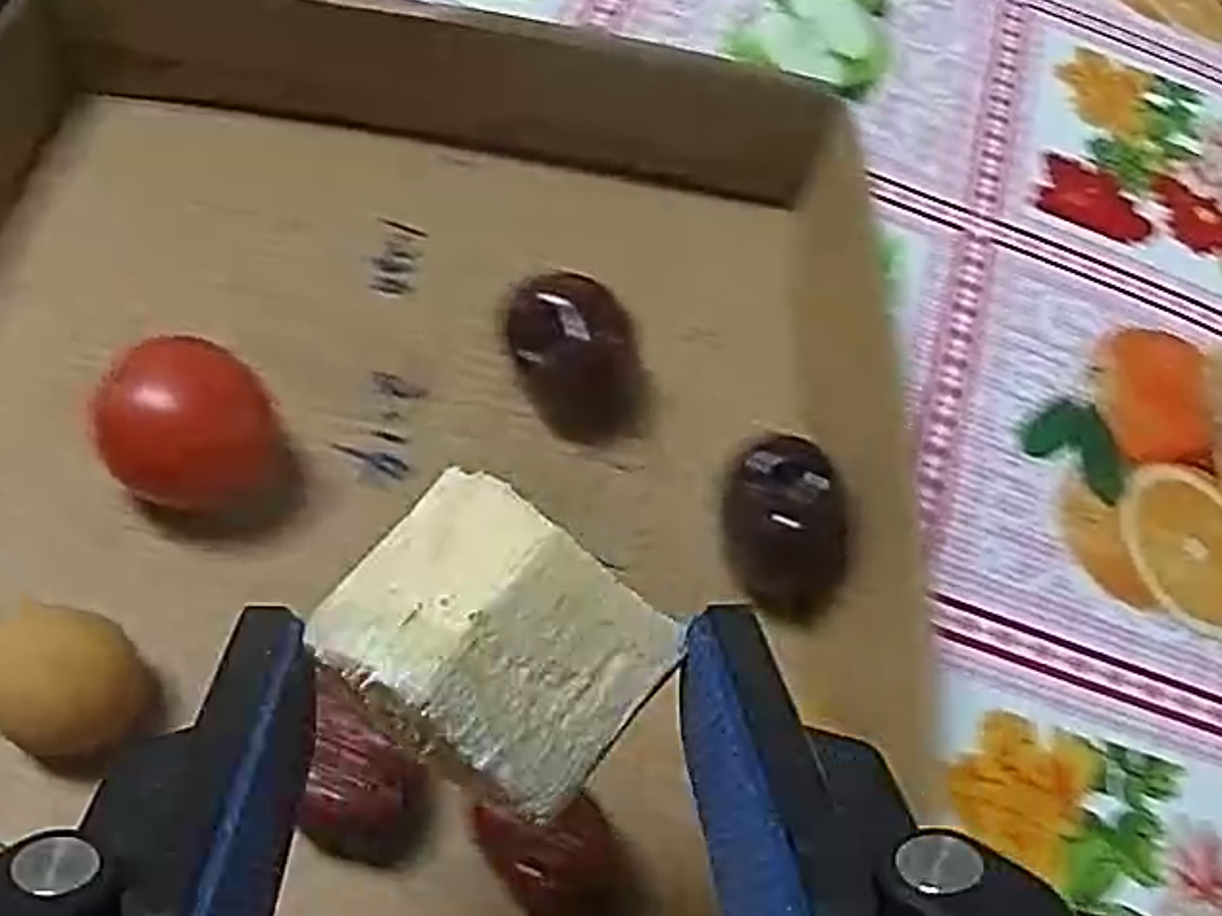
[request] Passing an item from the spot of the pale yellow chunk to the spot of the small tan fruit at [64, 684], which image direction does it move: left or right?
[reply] Left.
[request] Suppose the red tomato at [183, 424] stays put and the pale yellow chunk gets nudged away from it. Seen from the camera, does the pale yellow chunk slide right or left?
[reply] Right.
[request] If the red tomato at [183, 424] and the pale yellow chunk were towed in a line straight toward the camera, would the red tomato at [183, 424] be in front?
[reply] No.
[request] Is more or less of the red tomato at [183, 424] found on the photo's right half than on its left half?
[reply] Less.
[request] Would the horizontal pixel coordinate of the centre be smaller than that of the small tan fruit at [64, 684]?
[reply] No.
